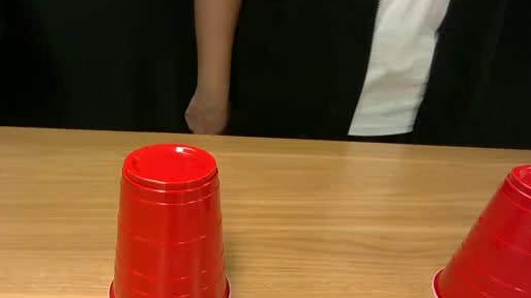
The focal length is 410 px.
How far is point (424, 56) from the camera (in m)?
0.634
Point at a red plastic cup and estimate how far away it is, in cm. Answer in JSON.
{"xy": [169, 287], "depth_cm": 27.4}
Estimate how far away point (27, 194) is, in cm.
43.6
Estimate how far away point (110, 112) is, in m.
0.669
